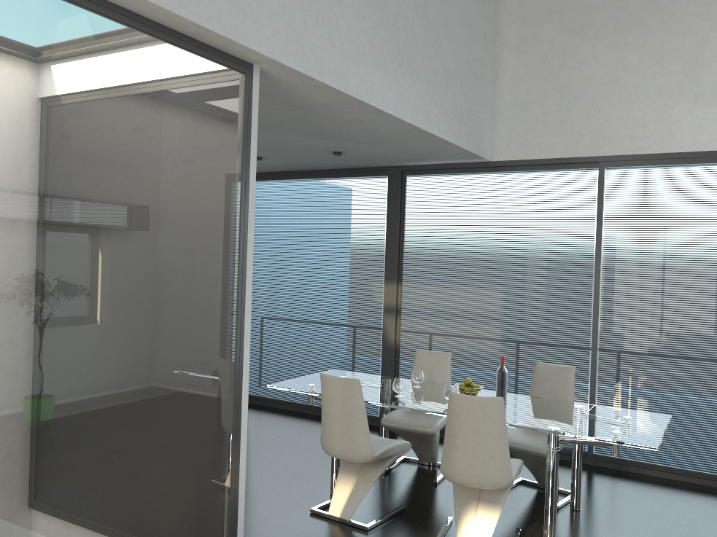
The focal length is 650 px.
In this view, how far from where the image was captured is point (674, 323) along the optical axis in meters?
5.34

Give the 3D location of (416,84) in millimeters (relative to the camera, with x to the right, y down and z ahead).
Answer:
(421, -1332, 4666)

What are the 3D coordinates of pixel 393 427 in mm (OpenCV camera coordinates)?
(275, 1247, 5076)

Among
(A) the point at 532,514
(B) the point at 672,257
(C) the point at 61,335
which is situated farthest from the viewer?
(B) the point at 672,257

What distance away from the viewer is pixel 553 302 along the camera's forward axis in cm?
582

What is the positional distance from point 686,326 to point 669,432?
35.3 inches

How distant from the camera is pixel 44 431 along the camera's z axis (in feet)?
7.86

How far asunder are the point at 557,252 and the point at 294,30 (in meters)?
3.42

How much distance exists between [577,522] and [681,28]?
4.00 meters

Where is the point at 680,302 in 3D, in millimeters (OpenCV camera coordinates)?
(2646, 276, 5317)

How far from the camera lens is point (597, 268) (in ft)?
18.5

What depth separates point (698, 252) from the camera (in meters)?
5.25

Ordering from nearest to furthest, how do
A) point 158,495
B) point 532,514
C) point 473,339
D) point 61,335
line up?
point 61,335 → point 158,495 → point 532,514 → point 473,339

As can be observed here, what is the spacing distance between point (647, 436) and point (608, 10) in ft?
12.2

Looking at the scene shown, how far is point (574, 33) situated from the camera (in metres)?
5.75

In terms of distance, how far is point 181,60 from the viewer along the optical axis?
291 cm

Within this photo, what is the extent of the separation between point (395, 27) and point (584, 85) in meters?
2.21

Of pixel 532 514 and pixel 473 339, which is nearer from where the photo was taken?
pixel 532 514

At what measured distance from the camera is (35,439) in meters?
2.36

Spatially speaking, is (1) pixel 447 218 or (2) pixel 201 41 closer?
(2) pixel 201 41

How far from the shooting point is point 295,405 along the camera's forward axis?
7246 millimetres

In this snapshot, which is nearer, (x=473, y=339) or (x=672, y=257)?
(x=672, y=257)

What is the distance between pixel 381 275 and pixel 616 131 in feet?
8.55
